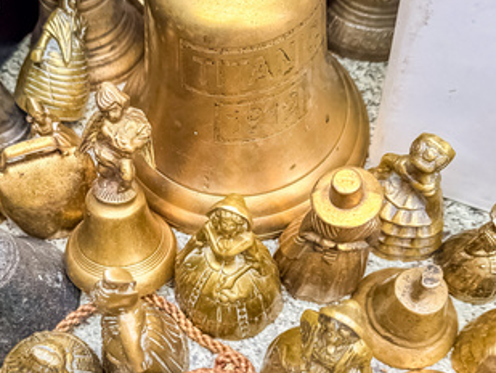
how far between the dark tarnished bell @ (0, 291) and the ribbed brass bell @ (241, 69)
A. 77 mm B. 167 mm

B. 167 mm

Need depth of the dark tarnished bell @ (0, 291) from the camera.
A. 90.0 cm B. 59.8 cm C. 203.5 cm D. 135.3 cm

B. 59.8 cm

